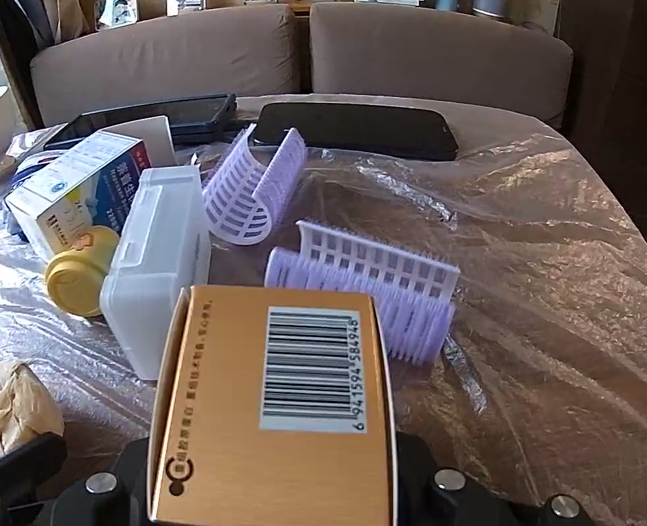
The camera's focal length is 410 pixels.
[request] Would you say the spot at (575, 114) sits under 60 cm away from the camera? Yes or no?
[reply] no
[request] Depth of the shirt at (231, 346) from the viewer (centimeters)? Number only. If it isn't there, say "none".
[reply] none
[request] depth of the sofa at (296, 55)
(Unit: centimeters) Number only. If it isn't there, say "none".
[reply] 118
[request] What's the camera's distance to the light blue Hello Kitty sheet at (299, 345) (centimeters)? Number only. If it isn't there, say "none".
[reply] none
